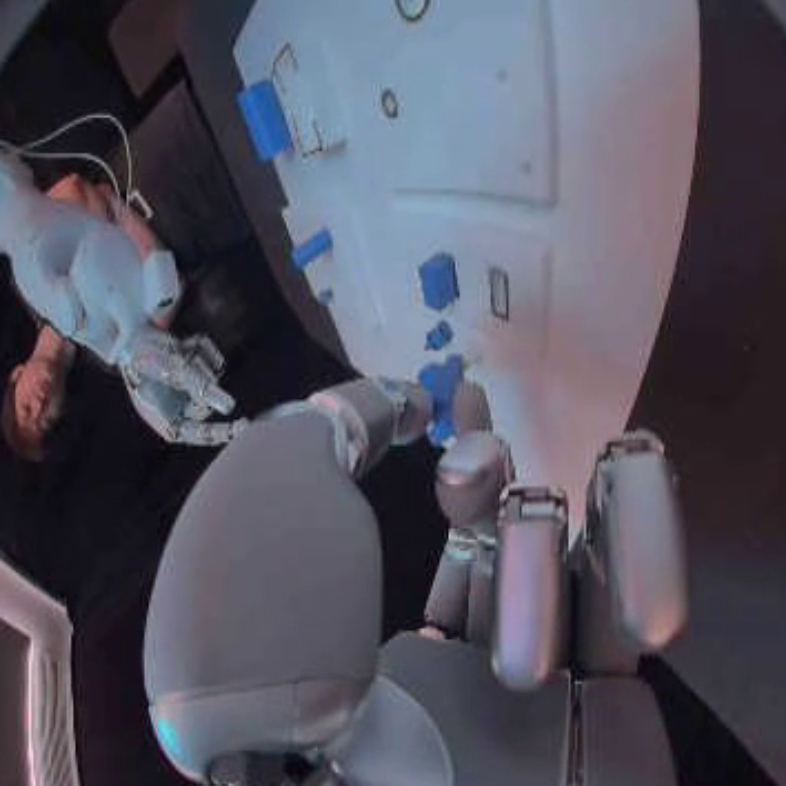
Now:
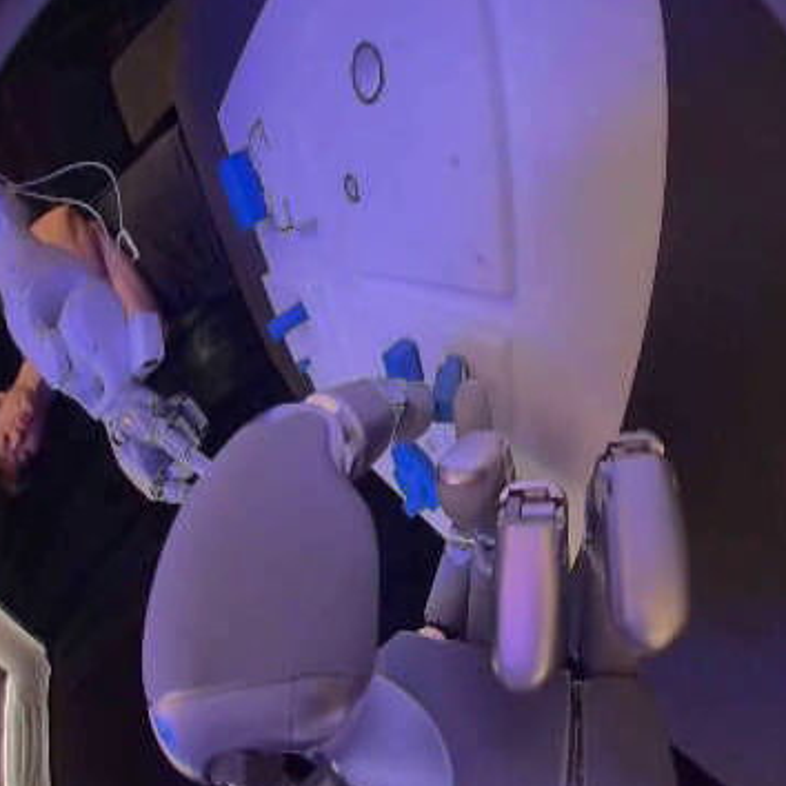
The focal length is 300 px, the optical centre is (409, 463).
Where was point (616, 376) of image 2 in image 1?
[653, 285]
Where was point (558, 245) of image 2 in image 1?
[600, 157]
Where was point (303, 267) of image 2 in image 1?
[328, 193]
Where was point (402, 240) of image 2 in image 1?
[443, 152]
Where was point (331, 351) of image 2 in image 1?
[357, 277]
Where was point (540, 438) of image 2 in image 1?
[577, 350]
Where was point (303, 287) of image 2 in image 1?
[328, 214]
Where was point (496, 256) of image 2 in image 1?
[540, 164]
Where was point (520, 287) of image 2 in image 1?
[562, 197]
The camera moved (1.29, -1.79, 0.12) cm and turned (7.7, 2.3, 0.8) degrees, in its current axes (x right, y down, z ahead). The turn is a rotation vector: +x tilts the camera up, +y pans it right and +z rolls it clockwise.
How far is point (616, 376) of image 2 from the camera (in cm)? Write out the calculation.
Match in image 1: (653, 285)
Lens distortion: too large to triangulate
Depth by eye ≈ 9.2 cm
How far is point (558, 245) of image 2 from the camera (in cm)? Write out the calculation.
Match in image 1: (600, 157)
Lens distortion: too large to triangulate
Depth by eye ≈ 8.4 cm
